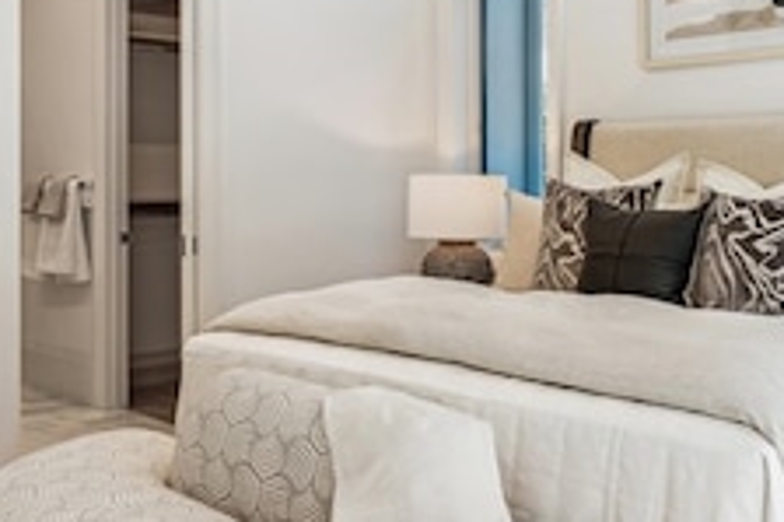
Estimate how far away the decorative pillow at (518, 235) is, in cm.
365.0
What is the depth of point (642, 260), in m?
3.080
